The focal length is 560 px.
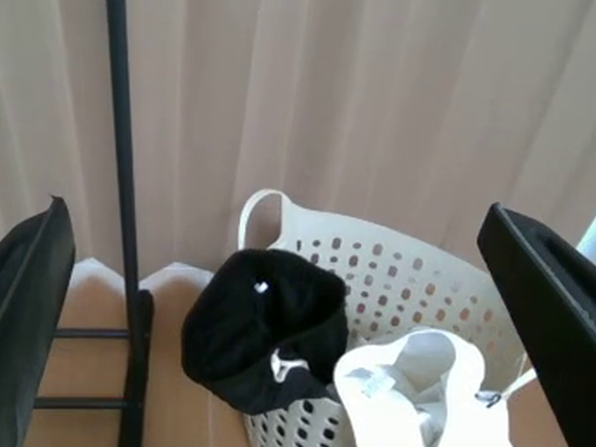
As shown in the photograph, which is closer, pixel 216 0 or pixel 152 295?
pixel 216 0

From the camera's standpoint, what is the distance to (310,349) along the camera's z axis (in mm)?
687

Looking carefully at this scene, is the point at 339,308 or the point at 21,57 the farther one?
the point at 21,57

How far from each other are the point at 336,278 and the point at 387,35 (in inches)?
18.45

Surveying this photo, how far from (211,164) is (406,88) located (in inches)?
15.36

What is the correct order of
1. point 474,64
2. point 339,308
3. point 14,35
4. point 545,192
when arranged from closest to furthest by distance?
1. point 339,308
2. point 14,35
3. point 474,64
4. point 545,192

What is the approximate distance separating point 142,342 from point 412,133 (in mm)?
641

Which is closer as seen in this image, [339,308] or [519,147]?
[339,308]

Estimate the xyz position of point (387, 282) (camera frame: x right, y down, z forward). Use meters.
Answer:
(0.155, 0.104, 1.009)

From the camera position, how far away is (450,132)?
113.0cm

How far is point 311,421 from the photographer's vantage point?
28.23 inches

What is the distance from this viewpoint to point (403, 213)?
4.083ft

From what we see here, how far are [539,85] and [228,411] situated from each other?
2.707ft

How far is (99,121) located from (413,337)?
0.682 meters

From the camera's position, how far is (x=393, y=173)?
1176 mm

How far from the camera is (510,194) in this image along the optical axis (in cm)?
125.0

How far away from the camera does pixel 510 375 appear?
787mm

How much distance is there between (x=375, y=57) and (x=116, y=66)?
496 millimetres

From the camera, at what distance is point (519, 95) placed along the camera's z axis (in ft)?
3.620

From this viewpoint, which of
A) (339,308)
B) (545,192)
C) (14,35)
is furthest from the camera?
(545,192)

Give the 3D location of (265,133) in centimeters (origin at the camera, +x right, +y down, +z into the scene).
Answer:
(-6.4, -16.9, 107.5)

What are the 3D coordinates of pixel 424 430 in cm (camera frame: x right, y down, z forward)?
(14.2, 23.6, 64.8)

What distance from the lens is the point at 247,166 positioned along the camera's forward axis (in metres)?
1.109
